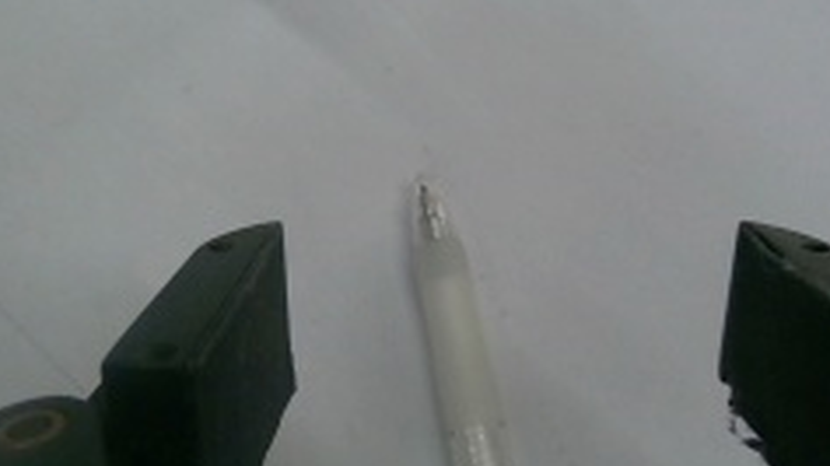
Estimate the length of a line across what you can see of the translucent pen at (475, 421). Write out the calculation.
Real span ≈ 1.4 cm
Edges: (439, 431), (503, 414)
Apparent span = sqrt((503 - 439)^2 + (431 - 414)^2) = 66 px
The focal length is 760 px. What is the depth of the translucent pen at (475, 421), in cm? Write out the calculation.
Distance from the camera = focal length * real span / apparent span = 760 * 1.4 / 66 = 16.1 cm
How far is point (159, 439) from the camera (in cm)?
6.9
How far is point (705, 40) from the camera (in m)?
0.192
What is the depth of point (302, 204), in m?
0.169
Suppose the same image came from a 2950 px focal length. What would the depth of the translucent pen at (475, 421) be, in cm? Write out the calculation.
Distance from the camera = focal length * real span / apparent span = 2950 * 1.4 / 66 = 62.6 cm
